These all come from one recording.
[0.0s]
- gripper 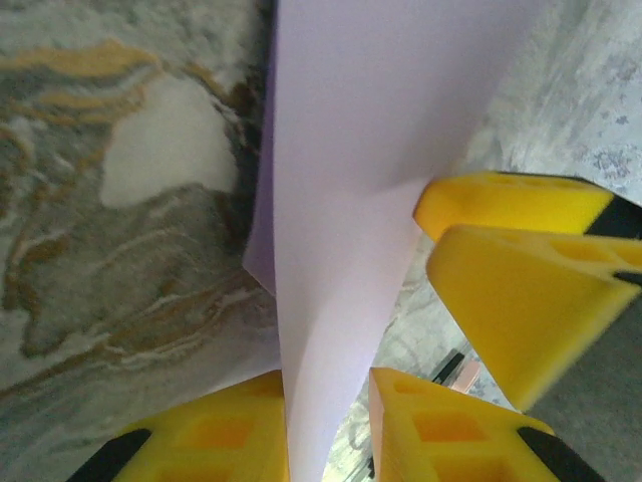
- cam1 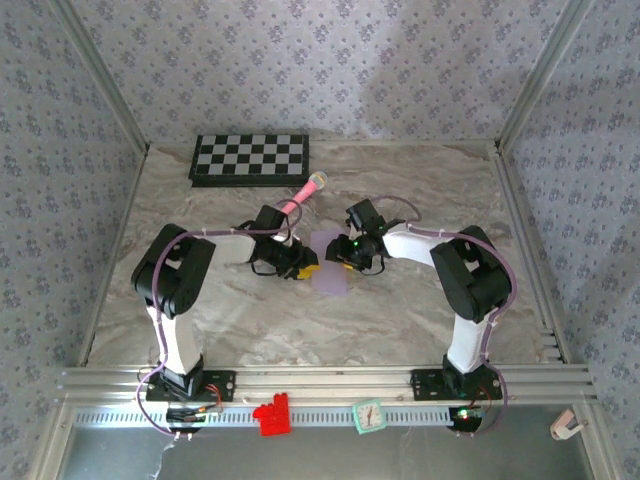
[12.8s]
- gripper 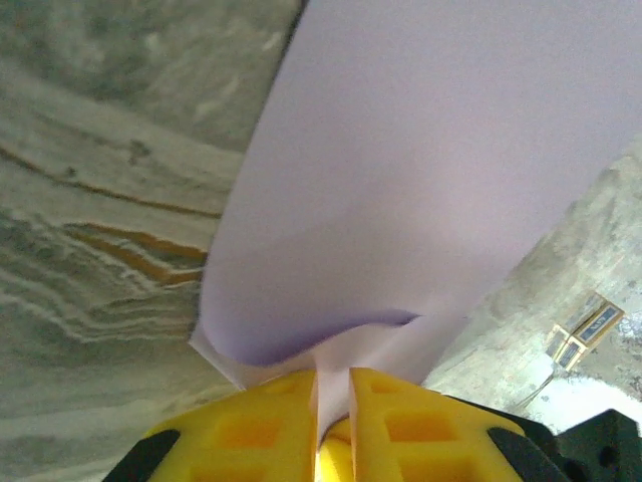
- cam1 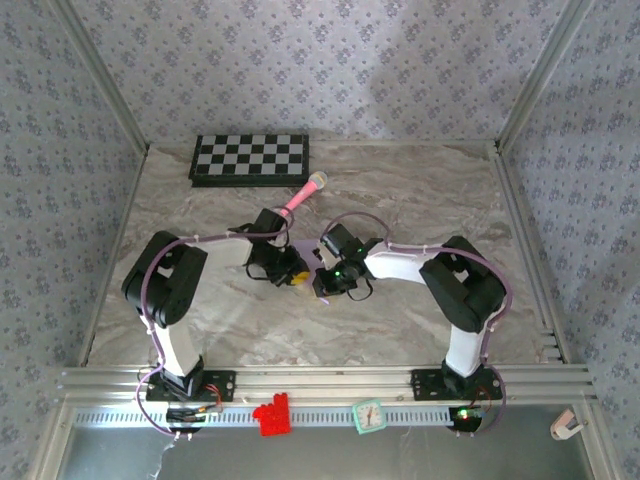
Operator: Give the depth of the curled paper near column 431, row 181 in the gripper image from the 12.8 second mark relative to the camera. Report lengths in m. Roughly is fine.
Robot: 0.08
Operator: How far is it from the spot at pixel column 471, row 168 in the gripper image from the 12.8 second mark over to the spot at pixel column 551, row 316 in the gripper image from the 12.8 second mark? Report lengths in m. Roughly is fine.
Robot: 0.23
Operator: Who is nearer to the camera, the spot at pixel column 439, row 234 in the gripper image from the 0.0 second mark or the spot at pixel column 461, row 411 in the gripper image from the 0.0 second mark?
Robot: spot at pixel column 461, row 411 in the gripper image from the 0.0 second mark
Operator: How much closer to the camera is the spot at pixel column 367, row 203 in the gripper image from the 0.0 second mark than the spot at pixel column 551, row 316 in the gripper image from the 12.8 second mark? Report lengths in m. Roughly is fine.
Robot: 0.16
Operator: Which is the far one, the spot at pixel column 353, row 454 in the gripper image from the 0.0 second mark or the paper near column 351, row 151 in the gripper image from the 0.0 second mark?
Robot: spot at pixel column 353, row 454 in the gripper image from the 0.0 second mark
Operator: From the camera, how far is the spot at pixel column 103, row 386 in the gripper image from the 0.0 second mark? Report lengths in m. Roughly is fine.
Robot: 0.07
